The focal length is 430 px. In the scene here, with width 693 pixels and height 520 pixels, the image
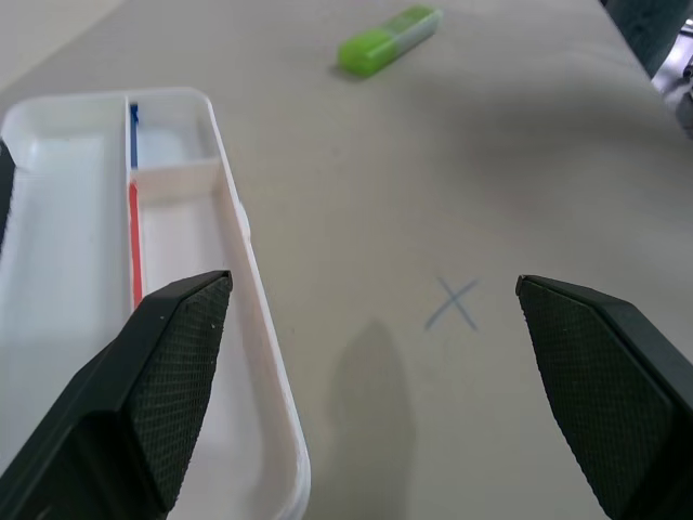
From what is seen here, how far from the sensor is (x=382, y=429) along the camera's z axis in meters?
0.126

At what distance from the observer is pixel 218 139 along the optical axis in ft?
0.632

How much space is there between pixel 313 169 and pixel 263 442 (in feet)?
0.409

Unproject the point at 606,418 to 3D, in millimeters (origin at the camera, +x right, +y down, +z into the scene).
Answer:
(43, 26, 69)

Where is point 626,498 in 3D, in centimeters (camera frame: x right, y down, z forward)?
(4.3, 3.7, 6.4)

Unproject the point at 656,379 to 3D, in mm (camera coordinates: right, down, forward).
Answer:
(45, 17, 60)

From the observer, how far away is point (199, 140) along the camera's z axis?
20.5 centimetres

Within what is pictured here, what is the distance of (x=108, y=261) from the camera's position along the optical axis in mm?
161

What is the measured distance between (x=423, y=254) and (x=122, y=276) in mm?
116

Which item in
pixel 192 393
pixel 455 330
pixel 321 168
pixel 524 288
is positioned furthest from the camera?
pixel 321 168

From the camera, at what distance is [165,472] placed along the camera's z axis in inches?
2.58

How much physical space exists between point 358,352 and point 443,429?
0.116 feet

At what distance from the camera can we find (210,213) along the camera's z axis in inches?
7.07

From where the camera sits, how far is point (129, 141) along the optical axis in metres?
0.193

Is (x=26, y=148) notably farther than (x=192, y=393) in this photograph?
Yes

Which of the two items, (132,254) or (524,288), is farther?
(132,254)

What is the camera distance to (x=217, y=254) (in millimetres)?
166

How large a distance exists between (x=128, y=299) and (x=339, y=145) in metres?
0.122

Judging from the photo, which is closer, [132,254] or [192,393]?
[192,393]

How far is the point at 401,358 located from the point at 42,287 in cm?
13.1

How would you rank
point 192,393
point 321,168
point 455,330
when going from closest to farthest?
point 192,393 → point 455,330 → point 321,168

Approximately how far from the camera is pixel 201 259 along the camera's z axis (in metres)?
0.164

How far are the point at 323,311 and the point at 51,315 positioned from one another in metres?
0.094
